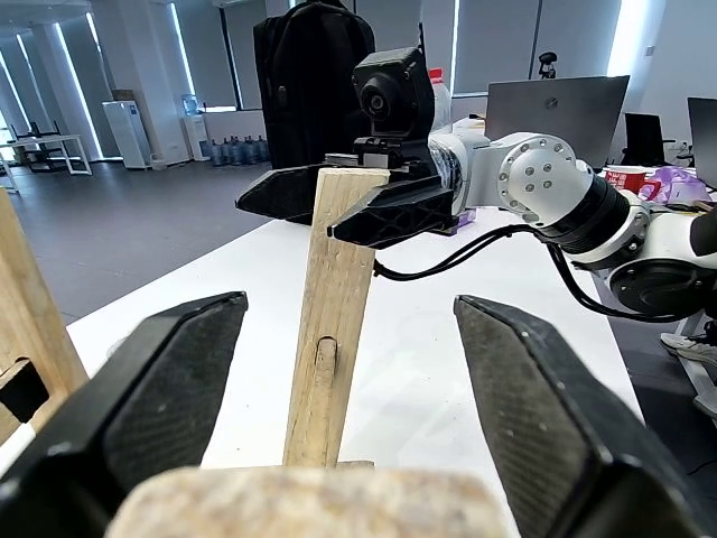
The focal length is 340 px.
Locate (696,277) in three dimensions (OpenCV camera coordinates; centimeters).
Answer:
(24.0, -0.6, 23.9)

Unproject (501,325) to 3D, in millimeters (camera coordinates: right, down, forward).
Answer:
(33, 9, 77)

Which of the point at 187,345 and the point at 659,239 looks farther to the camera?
the point at 659,239

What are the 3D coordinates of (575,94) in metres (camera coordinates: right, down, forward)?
(0.564, -0.497, 0.880)

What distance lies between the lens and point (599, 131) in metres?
0.89

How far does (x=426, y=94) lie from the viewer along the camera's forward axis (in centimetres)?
22.5

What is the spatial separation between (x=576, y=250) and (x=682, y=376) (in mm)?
1328

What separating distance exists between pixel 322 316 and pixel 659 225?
0.27 m

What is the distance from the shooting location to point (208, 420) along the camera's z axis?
80mm

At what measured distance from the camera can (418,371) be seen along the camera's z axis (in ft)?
1.27

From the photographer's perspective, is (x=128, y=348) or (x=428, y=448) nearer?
(x=128, y=348)

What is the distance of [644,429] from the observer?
60 millimetres

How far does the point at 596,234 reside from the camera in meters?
0.27

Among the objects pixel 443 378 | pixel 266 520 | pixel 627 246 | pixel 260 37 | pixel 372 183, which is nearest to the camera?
pixel 266 520

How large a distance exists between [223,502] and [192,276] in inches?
25.29

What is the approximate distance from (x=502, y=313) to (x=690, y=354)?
1511 millimetres

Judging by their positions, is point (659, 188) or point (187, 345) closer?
point (187, 345)

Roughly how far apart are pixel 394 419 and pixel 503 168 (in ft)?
0.81

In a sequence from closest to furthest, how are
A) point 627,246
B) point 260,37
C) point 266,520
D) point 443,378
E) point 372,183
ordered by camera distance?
point 266,520 → point 372,183 → point 627,246 → point 443,378 → point 260,37

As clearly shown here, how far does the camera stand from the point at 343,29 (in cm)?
68.0

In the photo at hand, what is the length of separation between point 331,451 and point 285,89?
690 mm

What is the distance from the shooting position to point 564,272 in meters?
0.29

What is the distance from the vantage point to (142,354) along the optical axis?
0.06 metres
